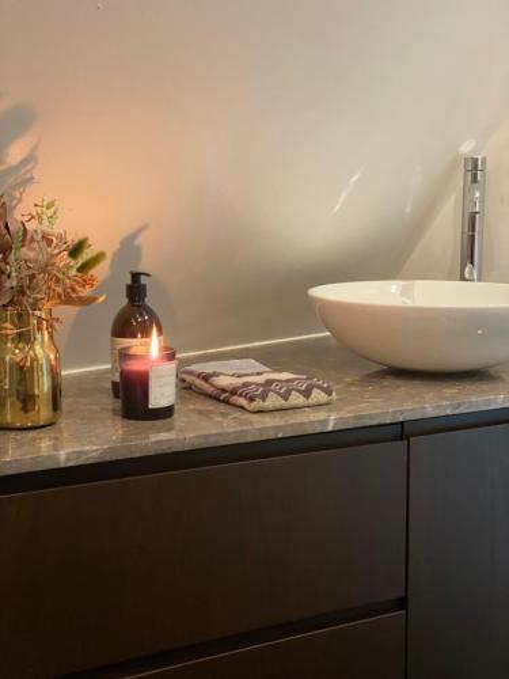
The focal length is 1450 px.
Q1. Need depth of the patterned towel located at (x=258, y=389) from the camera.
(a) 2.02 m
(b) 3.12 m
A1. a

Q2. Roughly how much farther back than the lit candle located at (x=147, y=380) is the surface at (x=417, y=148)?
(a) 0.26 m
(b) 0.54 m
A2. b

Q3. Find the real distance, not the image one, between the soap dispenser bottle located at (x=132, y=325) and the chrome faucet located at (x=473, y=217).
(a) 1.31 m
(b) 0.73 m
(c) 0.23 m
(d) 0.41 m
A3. b

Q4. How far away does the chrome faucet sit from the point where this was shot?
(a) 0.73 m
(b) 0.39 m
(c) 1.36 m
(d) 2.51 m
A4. d

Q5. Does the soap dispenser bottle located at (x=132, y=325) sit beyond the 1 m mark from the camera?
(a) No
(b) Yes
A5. b

